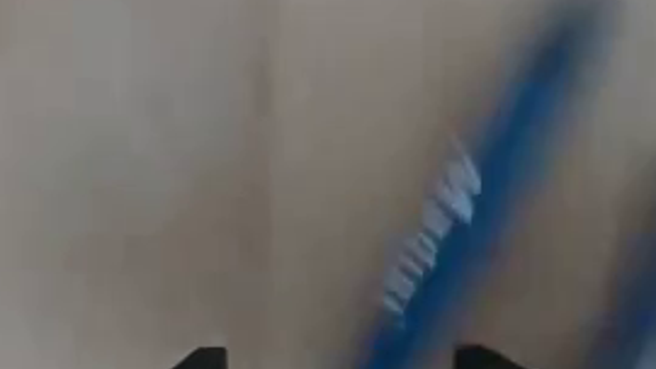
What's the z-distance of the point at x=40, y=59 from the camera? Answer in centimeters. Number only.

10.0

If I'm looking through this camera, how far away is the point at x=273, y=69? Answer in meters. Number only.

0.099

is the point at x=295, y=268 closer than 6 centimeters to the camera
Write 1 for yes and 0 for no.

0

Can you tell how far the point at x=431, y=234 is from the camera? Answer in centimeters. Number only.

10.1

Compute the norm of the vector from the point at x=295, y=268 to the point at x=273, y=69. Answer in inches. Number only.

1.0

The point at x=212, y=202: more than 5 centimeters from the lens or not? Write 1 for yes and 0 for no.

1

